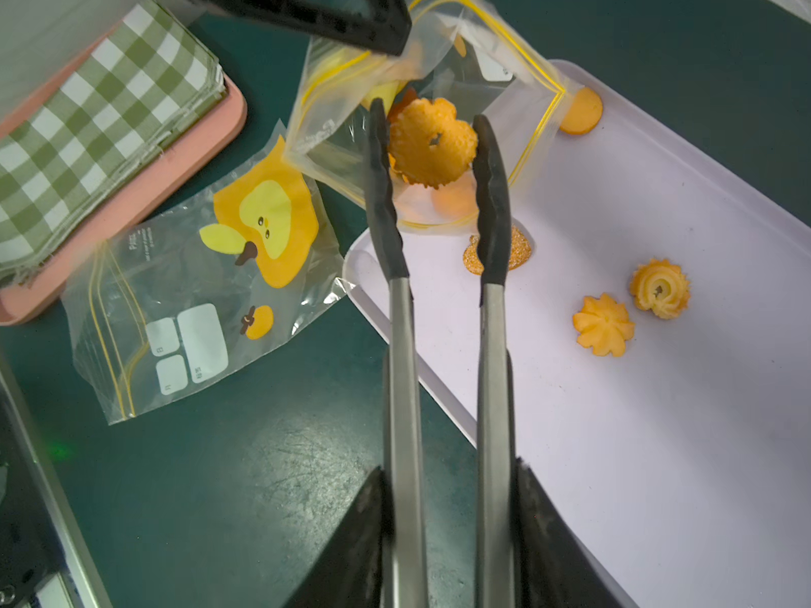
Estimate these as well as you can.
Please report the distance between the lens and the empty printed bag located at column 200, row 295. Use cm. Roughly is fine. 31 centimetres.
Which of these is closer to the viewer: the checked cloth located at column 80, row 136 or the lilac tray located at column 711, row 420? The lilac tray.
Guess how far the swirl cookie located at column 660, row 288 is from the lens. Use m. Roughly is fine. 0.26 metres.
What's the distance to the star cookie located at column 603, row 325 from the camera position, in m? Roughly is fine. 0.25 metres.
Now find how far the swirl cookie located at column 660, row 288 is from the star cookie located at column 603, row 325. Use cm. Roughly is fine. 5 centimetres.
